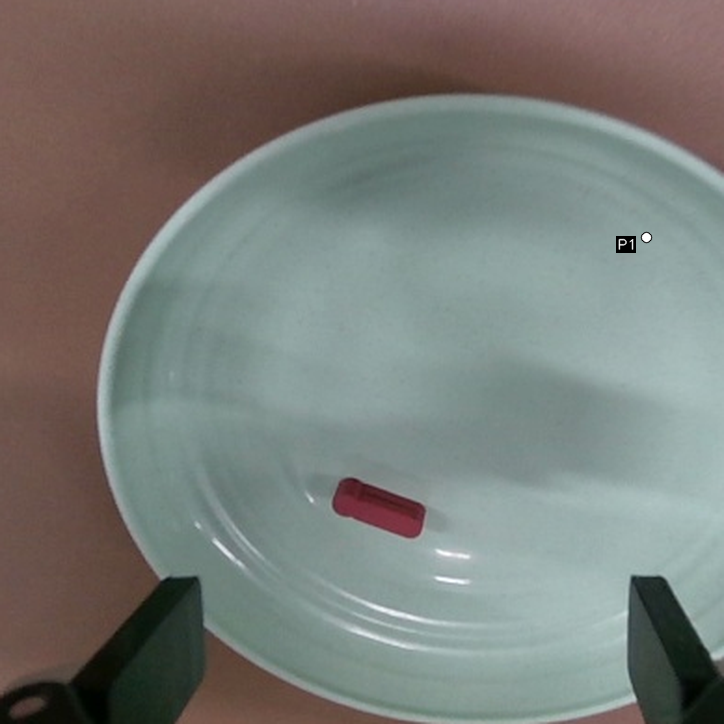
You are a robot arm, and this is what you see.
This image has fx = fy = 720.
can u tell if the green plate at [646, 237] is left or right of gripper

right

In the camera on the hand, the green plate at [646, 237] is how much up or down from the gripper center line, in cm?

8.1 cm up

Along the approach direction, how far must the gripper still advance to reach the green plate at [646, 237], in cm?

2.7 cm

